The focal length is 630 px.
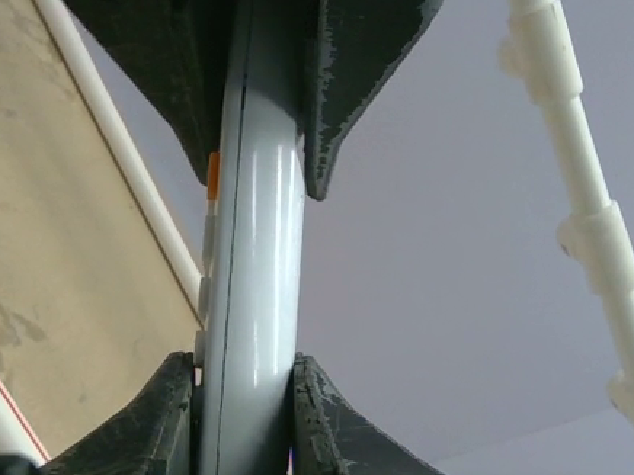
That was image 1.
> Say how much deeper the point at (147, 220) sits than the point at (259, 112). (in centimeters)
54.2cm
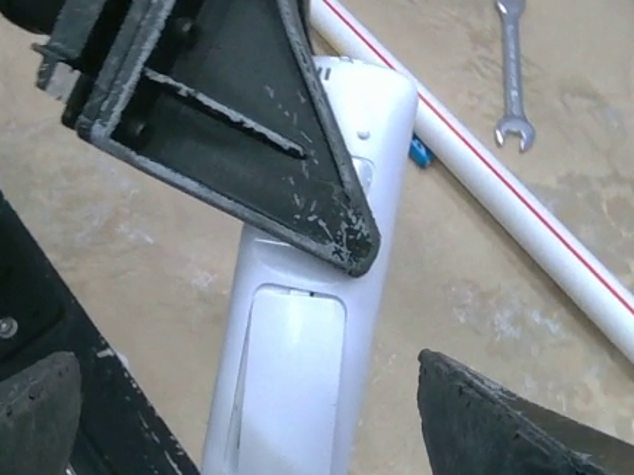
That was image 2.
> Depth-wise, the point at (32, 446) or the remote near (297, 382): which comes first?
The point at (32, 446)
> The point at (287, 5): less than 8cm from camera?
No
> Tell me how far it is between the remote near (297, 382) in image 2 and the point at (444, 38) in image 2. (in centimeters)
35.9cm
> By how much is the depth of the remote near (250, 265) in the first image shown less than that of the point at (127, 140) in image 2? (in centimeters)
4.0cm
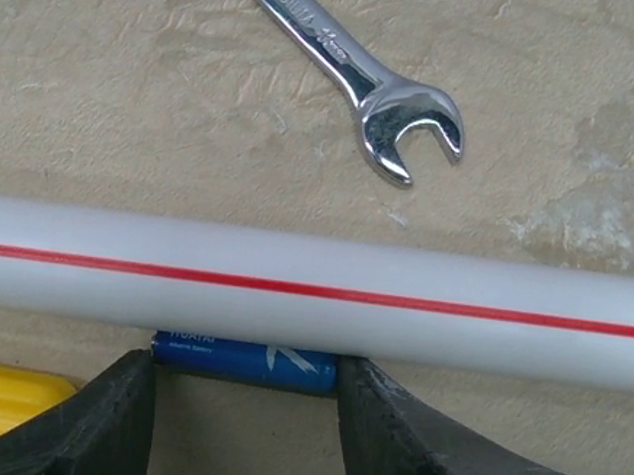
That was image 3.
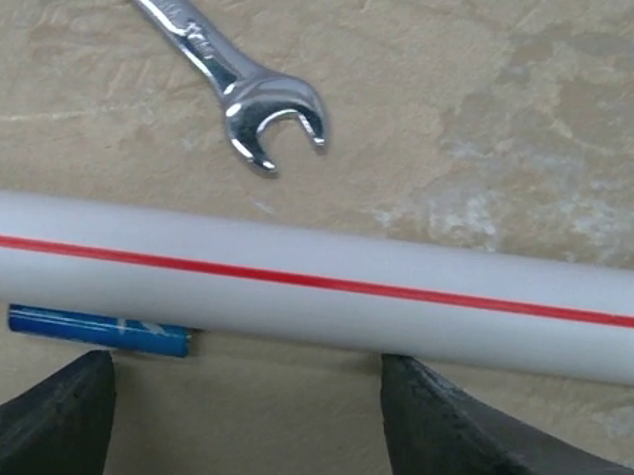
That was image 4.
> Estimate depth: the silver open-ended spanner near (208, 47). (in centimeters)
15.8cm
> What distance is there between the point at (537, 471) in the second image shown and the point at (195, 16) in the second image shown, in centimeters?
13.9cm
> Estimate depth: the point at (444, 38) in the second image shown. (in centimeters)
47.1cm
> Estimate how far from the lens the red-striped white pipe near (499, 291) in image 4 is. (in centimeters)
13.5cm
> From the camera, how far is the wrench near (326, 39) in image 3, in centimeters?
15.7cm
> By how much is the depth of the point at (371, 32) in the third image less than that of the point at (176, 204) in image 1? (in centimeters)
63.1cm
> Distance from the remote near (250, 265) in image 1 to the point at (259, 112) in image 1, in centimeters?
3.2cm
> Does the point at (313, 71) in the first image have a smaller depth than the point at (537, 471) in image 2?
No
